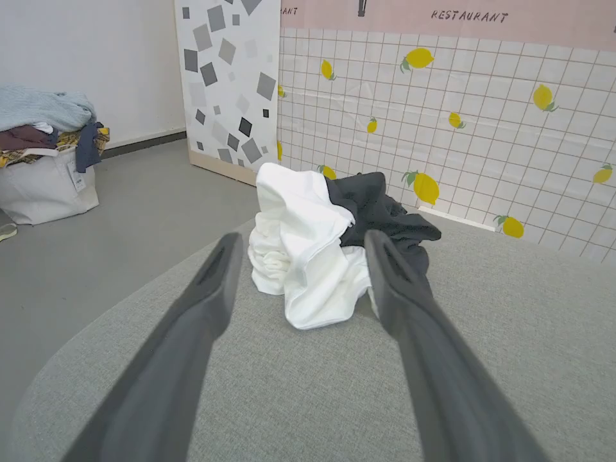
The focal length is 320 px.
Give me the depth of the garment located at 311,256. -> It's about 28.9 cm away.
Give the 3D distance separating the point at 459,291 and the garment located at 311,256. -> About 17.5 cm.
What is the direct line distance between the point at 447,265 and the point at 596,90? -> Somewhere around 69.0 cm.
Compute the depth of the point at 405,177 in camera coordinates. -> About 104.2 cm from the camera.
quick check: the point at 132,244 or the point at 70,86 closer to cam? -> Should be the point at 132,244.
